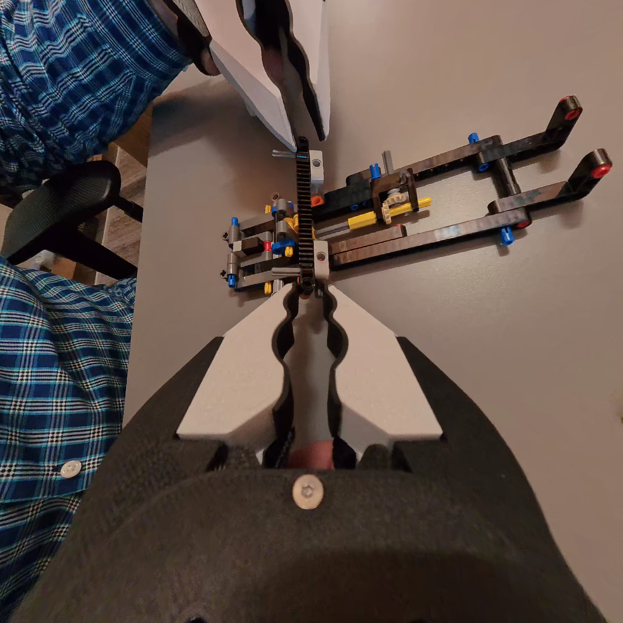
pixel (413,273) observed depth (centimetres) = 14.9
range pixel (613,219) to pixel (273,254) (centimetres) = 17.2
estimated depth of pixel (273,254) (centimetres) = 17.4
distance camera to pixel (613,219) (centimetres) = 11.9
